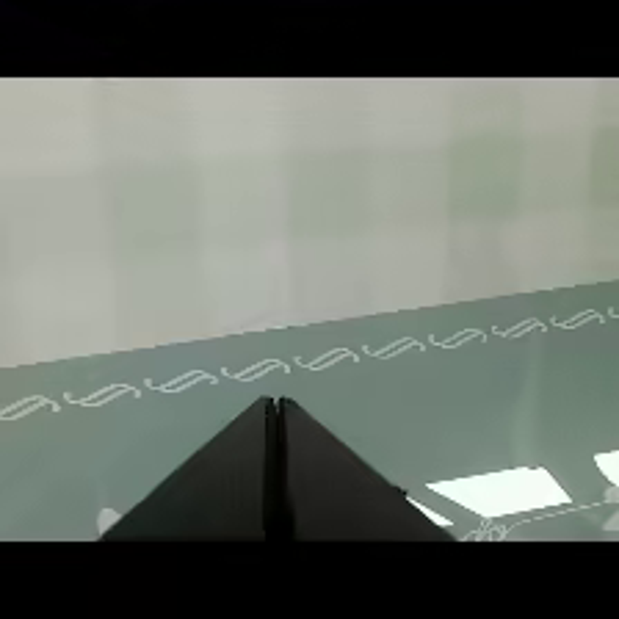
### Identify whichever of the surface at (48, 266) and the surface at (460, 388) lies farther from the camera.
surface at (460, 388)

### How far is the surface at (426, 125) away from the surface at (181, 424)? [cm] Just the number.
17.9

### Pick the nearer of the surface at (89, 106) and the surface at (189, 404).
surface at (89, 106)

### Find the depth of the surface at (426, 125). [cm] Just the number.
30.6

